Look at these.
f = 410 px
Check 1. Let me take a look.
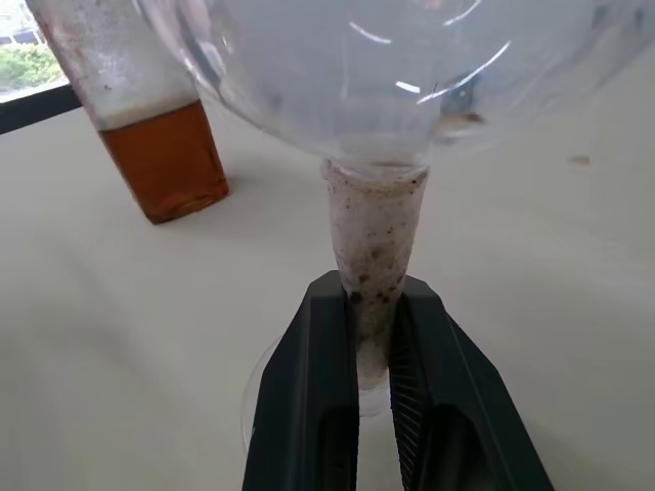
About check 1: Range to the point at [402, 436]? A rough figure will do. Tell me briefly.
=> Somewhere near 8 centimeters.
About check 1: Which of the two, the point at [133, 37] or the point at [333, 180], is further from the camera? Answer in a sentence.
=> The more distant is the point at [133, 37].
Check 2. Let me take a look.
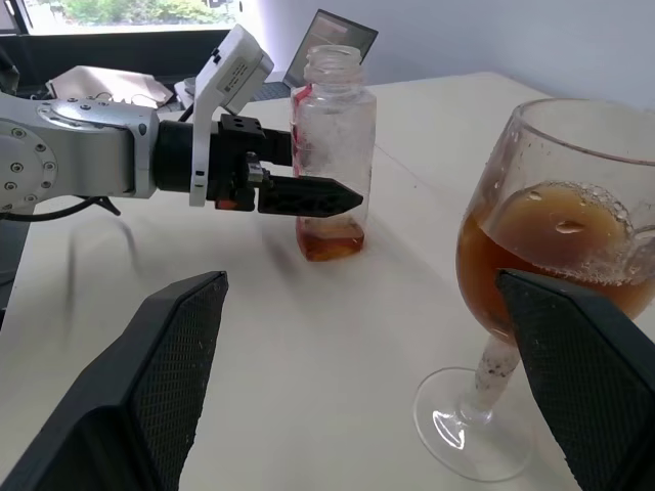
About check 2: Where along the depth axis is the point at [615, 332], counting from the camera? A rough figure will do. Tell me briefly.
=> Close to 7 centimeters.
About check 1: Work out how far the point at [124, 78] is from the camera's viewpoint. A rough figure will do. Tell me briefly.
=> 21 centimeters, roughly.
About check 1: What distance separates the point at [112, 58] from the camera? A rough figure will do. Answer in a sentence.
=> I'd estimate 20 centimeters.
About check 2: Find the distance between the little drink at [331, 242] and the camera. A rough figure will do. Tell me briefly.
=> About 33 centimeters.
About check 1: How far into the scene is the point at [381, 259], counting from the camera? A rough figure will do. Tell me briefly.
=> Depth: 7 centimeters.
